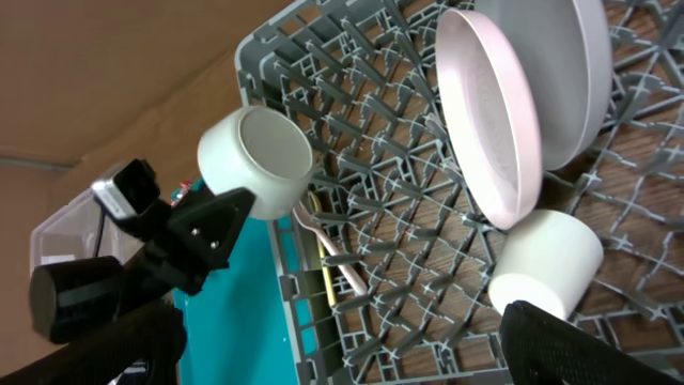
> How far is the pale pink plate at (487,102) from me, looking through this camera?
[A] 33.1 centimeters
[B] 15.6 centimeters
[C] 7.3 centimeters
A
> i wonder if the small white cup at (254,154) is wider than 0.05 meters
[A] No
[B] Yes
B
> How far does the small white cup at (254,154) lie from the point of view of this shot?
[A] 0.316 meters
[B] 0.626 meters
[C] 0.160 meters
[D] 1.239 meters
A
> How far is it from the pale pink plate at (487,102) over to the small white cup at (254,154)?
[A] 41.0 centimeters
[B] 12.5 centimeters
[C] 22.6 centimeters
C
